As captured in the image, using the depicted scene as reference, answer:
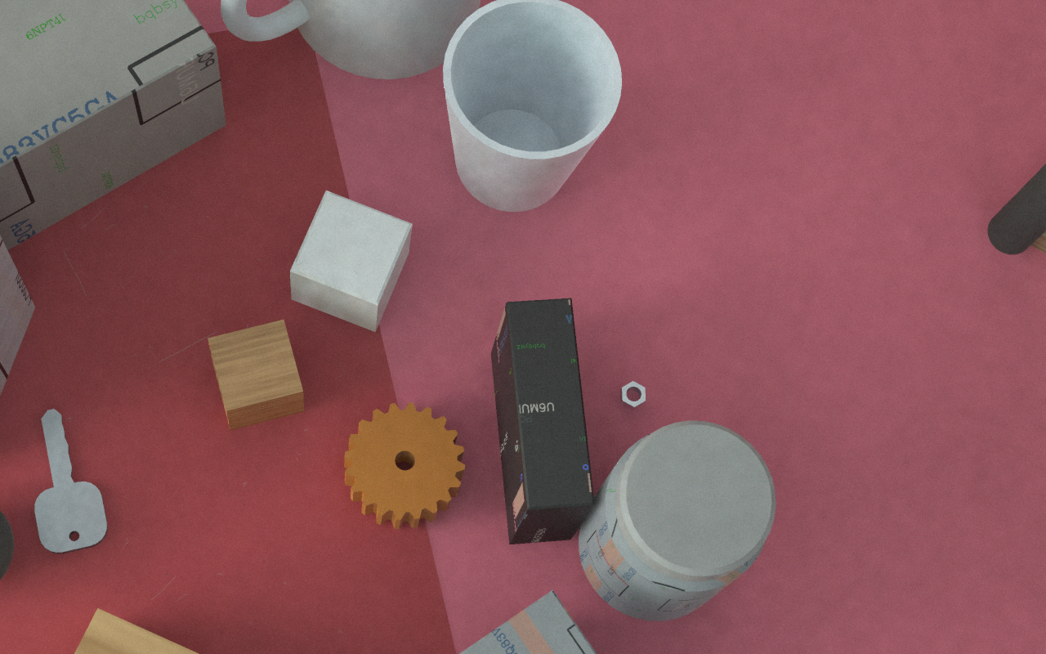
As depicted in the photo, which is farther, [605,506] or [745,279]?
[745,279]

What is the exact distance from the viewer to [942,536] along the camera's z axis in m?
0.733

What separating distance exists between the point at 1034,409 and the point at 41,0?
1.429ft

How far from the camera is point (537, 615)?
0.636 meters

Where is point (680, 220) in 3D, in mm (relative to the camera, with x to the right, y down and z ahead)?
(67, -45, 764)

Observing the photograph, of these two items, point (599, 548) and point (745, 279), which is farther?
point (745, 279)

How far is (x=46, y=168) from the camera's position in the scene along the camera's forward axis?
2.247 ft

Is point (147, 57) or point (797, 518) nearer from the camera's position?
point (147, 57)

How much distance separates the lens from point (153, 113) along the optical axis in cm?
70.1

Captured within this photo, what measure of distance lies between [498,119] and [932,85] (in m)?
0.196

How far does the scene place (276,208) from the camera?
29.37 inches

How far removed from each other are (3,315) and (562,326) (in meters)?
0.212

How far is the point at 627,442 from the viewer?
2.399 feet

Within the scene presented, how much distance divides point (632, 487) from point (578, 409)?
48mm

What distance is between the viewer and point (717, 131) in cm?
77.8

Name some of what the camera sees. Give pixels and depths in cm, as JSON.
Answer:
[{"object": "cup", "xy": [527, 98], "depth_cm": 75.8}, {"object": "cube", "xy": [257, 374], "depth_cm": 69.2}]

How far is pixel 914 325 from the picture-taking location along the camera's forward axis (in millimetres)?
760

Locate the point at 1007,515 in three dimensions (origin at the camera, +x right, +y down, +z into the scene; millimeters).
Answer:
(200, 78, 739)
